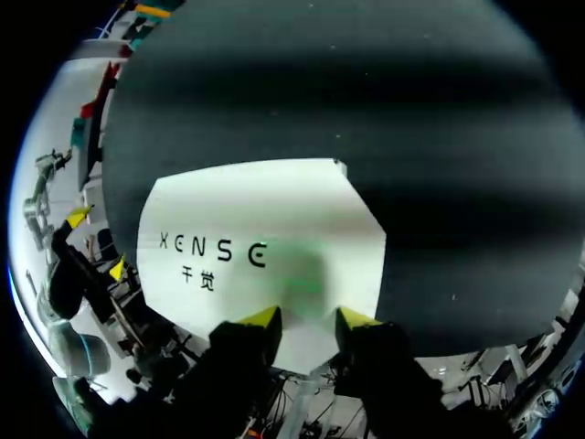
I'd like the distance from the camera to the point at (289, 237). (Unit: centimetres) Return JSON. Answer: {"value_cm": 12.3}
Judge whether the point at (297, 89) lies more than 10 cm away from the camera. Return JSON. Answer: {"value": true}
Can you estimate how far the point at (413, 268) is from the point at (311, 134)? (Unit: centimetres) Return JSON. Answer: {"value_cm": 14.4}
